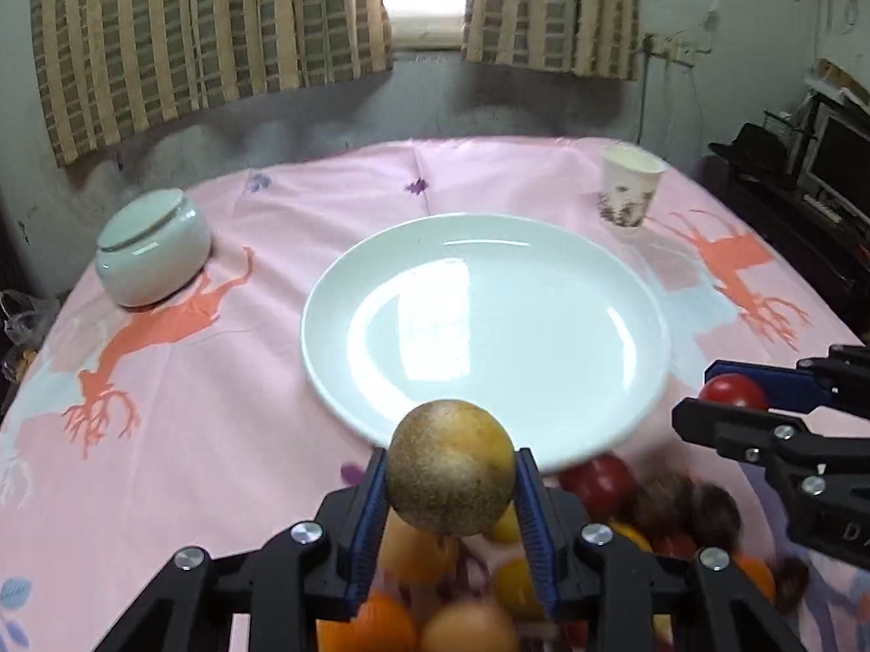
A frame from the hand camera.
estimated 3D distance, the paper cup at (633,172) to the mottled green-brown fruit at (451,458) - 361 mm.
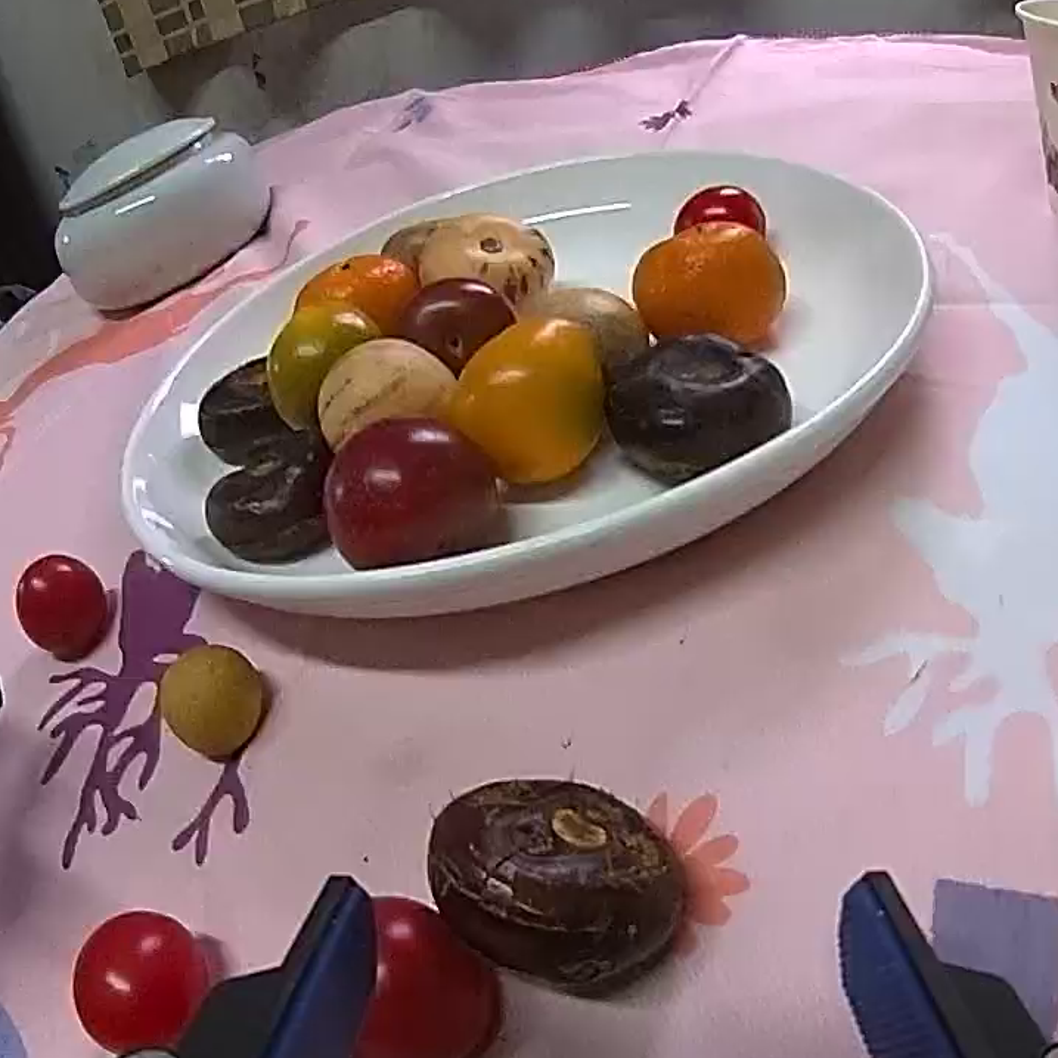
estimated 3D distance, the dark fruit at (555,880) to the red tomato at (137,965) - 86 mm.
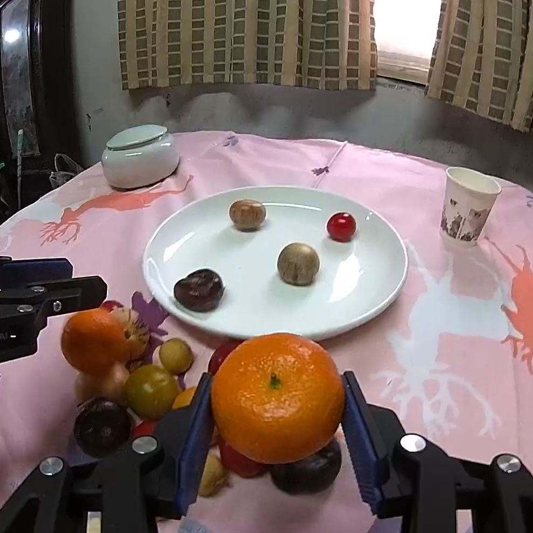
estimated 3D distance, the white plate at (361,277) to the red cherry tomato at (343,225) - 68 mm.
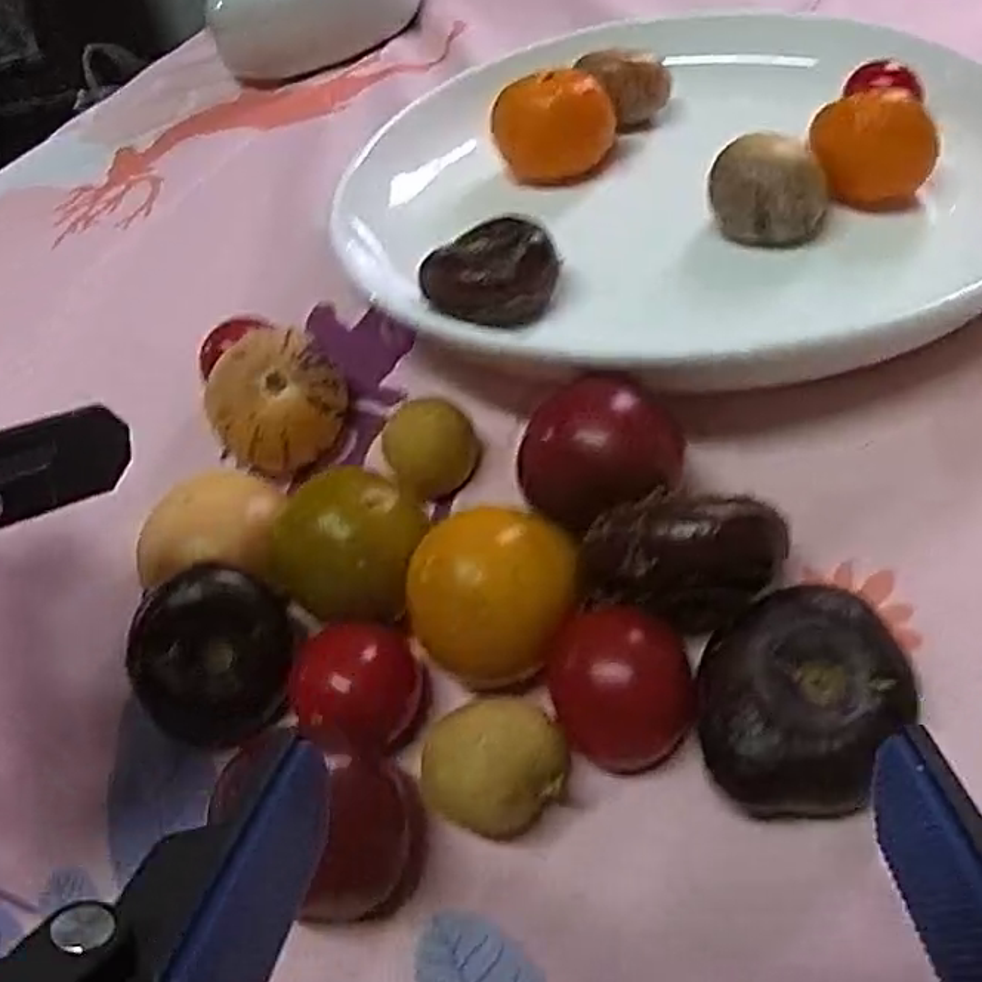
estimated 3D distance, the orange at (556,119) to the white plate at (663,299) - 92 mm.
